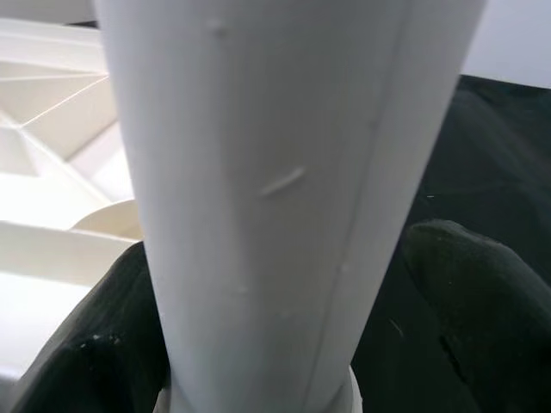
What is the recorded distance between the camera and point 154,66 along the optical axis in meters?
0.042

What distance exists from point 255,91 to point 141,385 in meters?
0.054

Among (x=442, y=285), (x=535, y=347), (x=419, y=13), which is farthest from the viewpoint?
(x=442, y=285)

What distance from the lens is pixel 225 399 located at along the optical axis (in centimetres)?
6.3

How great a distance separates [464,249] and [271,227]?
5.1cm

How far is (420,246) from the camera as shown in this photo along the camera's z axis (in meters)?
0.090

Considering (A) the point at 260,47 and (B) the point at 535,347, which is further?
(B) the point at 535,347

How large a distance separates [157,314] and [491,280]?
65 millimetres

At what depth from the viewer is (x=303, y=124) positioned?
4.2 centimetres

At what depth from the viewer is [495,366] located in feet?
0.209

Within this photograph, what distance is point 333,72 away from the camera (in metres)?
0.039

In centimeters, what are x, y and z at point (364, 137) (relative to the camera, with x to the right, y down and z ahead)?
(1.1, -0.8, 4.3)

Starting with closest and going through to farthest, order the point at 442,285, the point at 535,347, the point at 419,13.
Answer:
1. the point at 419,13
2. the point at 535,347
3. the point at 442,285

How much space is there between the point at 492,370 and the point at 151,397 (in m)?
0.063

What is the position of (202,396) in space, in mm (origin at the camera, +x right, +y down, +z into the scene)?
(-14, 37, 65)

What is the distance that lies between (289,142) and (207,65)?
0.51 inches

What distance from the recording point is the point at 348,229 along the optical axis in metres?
0.050

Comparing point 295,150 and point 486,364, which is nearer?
point 295,150

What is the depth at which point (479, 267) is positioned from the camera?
72mm

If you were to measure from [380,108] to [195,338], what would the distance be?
1.89 inches

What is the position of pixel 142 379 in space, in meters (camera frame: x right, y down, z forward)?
(-0.024, 0.031, 0.061)

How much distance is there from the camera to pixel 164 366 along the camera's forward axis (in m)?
0.066
